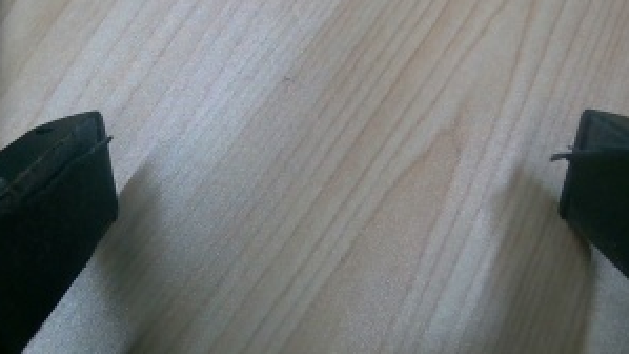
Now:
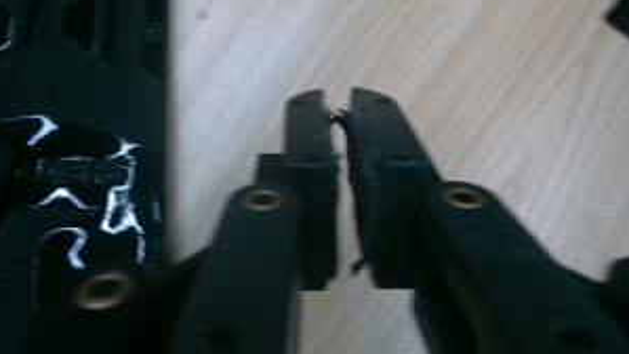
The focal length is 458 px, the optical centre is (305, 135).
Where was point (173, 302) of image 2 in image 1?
on the gripper
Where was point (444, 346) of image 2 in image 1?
on the gripper
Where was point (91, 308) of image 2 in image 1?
on the gripper
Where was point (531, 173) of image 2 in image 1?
[471, 122]
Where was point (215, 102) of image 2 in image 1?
[51, 67]
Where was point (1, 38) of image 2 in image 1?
out of view
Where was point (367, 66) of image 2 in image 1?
[251, 6]
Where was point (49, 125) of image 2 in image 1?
out of view
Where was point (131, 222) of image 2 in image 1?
out of view
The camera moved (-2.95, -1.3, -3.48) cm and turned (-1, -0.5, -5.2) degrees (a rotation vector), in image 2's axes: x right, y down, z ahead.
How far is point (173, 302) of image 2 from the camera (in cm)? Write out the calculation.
In image 1: it moves with the camera, so can't triangulate
Depth ≈ 6.2 cm
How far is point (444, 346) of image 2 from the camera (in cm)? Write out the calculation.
In image 1: it moves with the camera, so can't triangulate
Depth ≈ 6.9 cm
